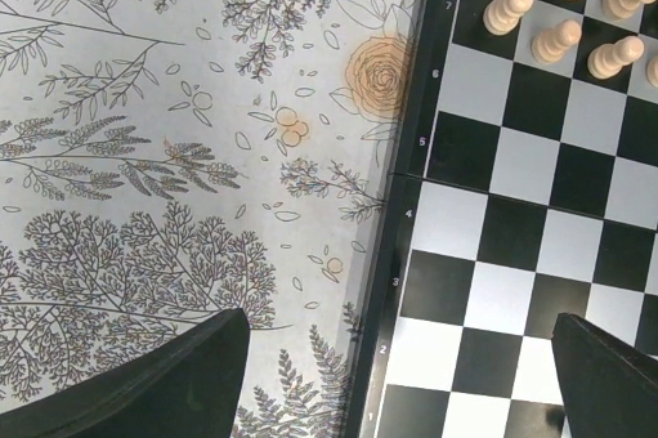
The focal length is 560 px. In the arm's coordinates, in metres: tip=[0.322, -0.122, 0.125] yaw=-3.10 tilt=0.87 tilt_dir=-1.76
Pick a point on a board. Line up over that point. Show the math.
Board: pixel (641, 210)
Going straight down, the gripper lands at: (342, 285)
Offset right in the picture ≈ 0.151 m
Offset up in the picture ≈ 0.036 m
Picture right, in the arm's axes = (cos(yaw), sin(yaw)) = (cos(-3.10), sin(-3.10)) = (-0.999, -0.042)
Picture up, in the arm's axes = (-sin(yaw), cos(yaw)) = (0.042, -0.999)
Move = offset right × picture right + offset up × picture up = 0.151 × (-0.999, -0.042) + 0.036 × (0.042, -0.999) = (-0.149, -0.042) m
Target = tip + move = (0.322, -0.122) + (-0.149, -0.042) = (0.173, -0.164) m
Distance to move = √((-0.149)² + (-0.042)²) = 0.155 m
Lined up already (within 0.02 m)? 0.155 ≥ 0.02, so no
